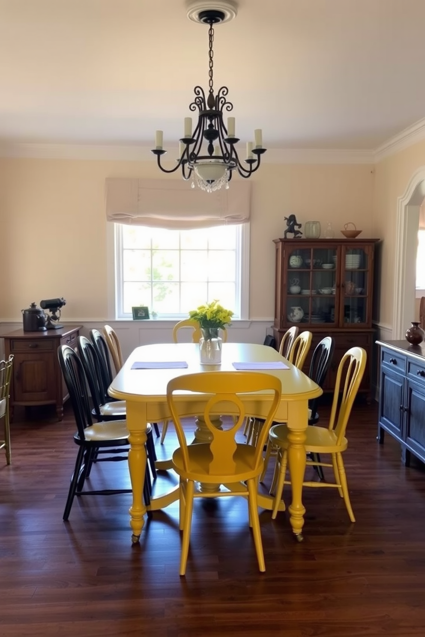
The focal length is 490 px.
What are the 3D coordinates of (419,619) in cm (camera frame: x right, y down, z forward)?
(81, 118, 193)

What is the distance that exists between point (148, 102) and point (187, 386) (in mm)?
2450

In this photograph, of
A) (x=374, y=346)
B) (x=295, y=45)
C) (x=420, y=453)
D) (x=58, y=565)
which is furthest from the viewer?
(x=374, y=346)

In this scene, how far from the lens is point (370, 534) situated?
99.7 inches

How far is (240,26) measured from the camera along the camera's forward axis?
246cm

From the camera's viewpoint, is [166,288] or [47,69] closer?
[47,69]

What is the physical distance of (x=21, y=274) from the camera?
4.98 metres

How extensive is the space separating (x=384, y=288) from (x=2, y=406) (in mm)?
3592

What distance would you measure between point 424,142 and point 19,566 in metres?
4.10

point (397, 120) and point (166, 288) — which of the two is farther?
point (166, 288)

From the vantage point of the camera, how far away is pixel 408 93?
335 cm

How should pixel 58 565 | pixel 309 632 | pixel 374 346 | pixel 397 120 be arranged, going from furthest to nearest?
pixel 374 346
pixel 397 120
pixel 58 565
pixel 309 632

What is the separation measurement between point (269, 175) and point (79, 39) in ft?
9.17

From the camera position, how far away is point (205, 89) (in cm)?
338

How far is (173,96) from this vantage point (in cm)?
347

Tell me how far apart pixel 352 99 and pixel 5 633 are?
3.65m

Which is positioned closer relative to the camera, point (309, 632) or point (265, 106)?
point (309, 632)

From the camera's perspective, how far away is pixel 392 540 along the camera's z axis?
97.7 inches

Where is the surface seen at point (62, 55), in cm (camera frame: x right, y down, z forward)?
(-85, -150, 280)

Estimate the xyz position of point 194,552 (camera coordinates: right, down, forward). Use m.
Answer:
(-0.09, 1.12, 2.36)

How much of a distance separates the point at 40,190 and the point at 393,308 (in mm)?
3632

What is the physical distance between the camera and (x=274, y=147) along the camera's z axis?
193 inches

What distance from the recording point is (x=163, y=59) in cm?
285
